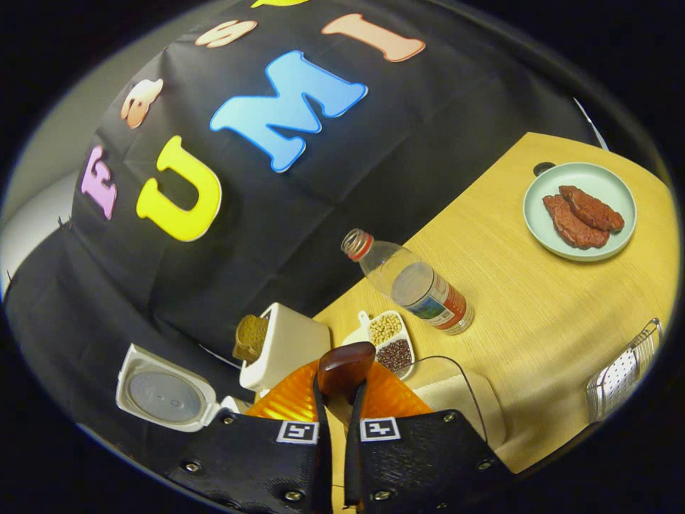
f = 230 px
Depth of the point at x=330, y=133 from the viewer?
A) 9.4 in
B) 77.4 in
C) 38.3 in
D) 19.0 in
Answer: D
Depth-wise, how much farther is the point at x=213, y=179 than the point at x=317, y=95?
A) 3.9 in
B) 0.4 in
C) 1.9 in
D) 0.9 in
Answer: A
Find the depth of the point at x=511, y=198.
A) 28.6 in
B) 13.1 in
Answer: B
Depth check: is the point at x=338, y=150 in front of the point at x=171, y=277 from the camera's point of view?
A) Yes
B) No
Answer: A
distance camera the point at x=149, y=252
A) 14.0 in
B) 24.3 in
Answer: B
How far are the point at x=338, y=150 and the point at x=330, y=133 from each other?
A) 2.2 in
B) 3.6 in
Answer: A
